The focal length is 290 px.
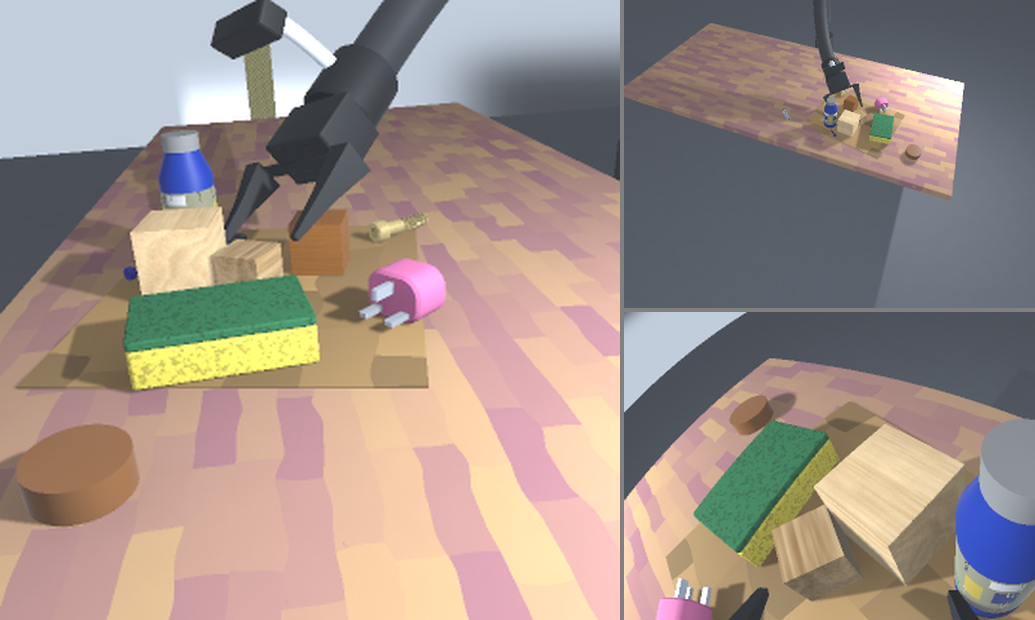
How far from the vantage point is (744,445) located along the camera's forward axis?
32.3 cm

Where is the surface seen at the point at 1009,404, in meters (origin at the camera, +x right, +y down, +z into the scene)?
(0.748, -0.293, 1.078)

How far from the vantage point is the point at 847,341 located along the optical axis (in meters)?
1.97

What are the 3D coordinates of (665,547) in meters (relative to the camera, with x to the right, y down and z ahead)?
(-0.176, 0.077, 0.270)

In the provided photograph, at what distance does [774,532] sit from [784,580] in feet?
0.11

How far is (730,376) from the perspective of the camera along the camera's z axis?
91.54 inches

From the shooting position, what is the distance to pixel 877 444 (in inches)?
6.44

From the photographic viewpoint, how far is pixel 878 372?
153.8cm

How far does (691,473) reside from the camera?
13.19 inches

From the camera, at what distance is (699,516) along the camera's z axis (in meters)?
0.22

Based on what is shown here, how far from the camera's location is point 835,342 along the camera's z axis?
6.608ft

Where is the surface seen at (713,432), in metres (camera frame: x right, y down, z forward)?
(-0.158, -0.049, 0.378)

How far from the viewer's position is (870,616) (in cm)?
15.6

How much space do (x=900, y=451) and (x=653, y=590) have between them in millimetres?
263

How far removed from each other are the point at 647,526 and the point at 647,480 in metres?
0.10
